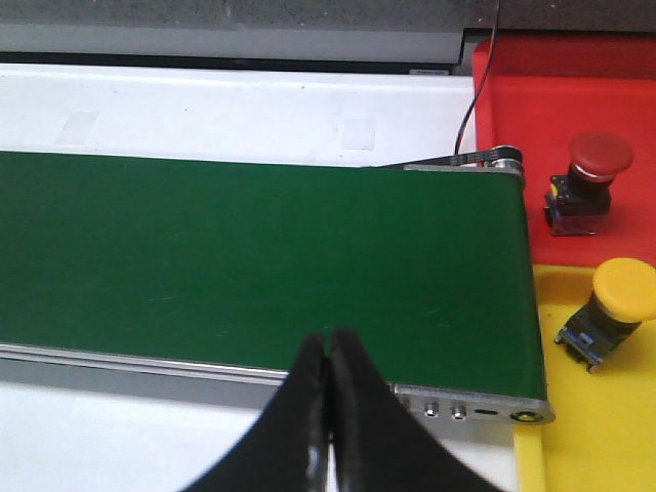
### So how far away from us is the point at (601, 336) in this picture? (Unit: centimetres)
Maybe 29.8 centimetres.

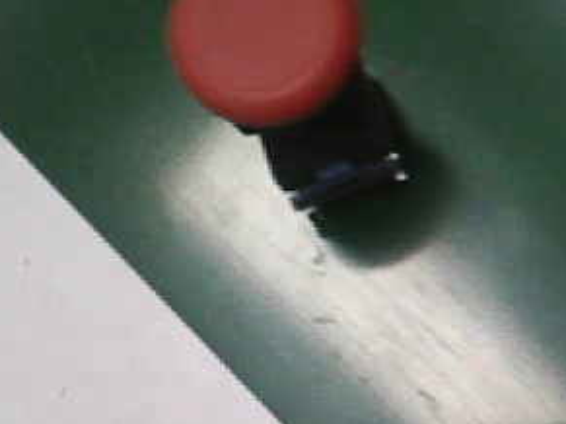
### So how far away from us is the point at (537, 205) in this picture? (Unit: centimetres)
Maybe 24.1 centimetres.

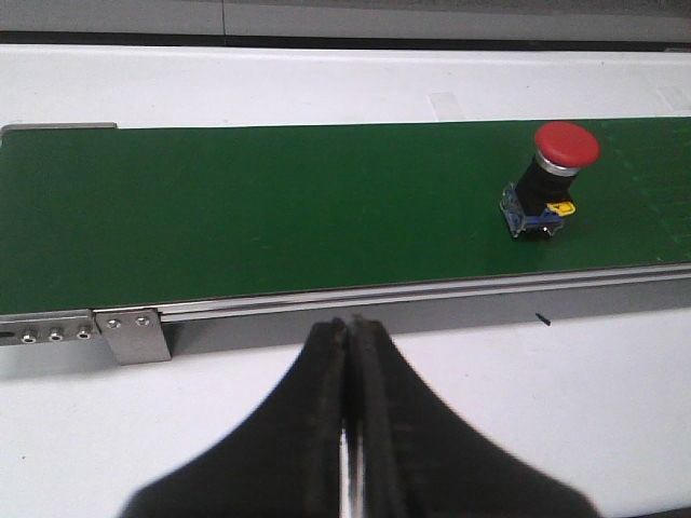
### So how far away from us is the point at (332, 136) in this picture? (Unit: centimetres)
Maybe 40.9 centimetres.

